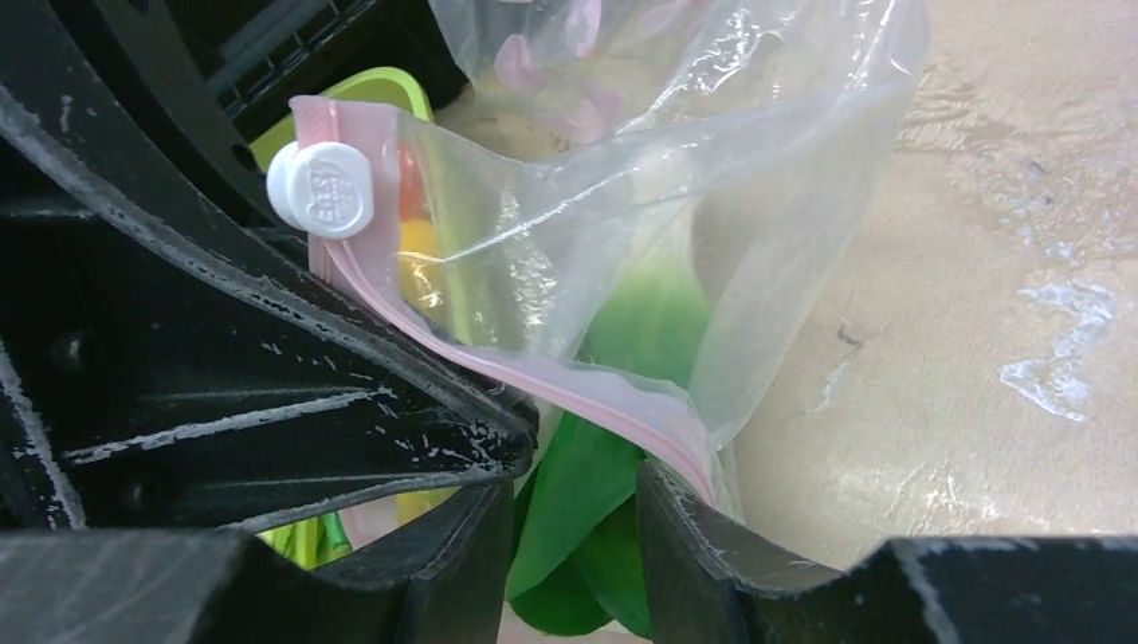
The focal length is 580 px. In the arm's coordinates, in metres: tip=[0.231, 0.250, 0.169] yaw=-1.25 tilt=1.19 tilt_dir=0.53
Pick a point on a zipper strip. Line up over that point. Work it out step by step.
Zipper strip: at (537, 383)
Where the gripper would land: (569, 472)
Offset right in the image ≈ 0.009 m, after correcting for the viewing angle (in raw pixels, the point is left of the landing spot)
Offset up in the image ≈ 0.013 m
Image right, in the arm's axes = (cos(yaw), sin(yaw)) = (cos(-1.25), sin(-1.25)) = (0.315, -0.949)
Image up, in the arm's axes = (-sin(yaw), cos(yaw)) = (0.949, 0.315)
Move = offset right × image right + offset up × image up = 0.009 × (0.315, -0.949) + 0.013 × (0.949, 0.315) = (0.015, -0.004) m
Target = tip + move = (0.231, 0.250) + (0.015, -0.004) = (0.246, 0.246) m
Distance to move = √(0.015² + (-0.004)²) = 0.016 m
Lined up already (within 0.02 m)? 0.016 < 0.02, so yes
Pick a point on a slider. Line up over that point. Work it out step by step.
Slider: at (325, 188)
Where the gripper would land: (569, 472)
Offset right in the image ≈ -0.007 m
Offset up in the image ≈ 0.037 m
Image right, in the arm's axes = (cos(yaw), sin(yaw)) = (cos(-1.25), sin(-1.25)) = (0.315, -0.949)
Image up, in the arm's axes = (-sin(yaw), cos(yaw)) = (0.949, 0.315)
Move = offset right × image right + offset up × image up = -0.007 × (0.315, -0.949) + 0.037 × (0.949, 0.315) = (0.033, 0.018) m
Target = tip + move = (0.231, 0.250) + (0.033, 0.018) = (0.264, 0.268) m
Distance to move = √(0.033² + 0.018²) = 0.038 m
Lined up already (within 0.02 m)? 0.038 ≥ 0.02, so no
